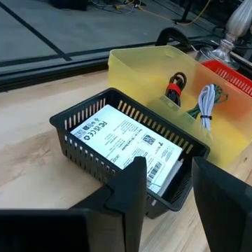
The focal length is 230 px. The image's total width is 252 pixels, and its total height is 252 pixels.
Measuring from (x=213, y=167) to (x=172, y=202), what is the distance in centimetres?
14.1

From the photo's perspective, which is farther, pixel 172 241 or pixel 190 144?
pixel 190 144

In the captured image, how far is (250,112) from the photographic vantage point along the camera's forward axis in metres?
0.397

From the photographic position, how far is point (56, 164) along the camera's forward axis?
0.263 m

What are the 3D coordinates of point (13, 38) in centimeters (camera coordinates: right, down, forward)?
(-101.8, -80.2, 218.7)

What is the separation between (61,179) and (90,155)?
48 mm

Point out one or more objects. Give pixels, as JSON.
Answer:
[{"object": "black cable", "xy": [174, 85]}, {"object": "white cable", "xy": [207, 99]}]

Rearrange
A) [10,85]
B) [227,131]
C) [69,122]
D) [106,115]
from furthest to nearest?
[227,131] > [10,85] > [106,115] > [69,122]

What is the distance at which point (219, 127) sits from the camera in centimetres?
41.1

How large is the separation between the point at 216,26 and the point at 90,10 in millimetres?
2629

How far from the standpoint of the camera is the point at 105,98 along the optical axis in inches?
12.08

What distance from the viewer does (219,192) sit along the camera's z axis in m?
0.070

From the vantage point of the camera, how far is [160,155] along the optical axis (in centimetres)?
26.1

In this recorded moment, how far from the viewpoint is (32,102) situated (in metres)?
0.330

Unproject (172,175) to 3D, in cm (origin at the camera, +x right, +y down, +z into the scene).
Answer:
(5.5, 5.8, 26.2)

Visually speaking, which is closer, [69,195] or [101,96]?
[69,195]

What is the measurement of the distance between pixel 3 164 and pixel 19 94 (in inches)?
4.96

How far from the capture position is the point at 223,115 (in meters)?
0.434
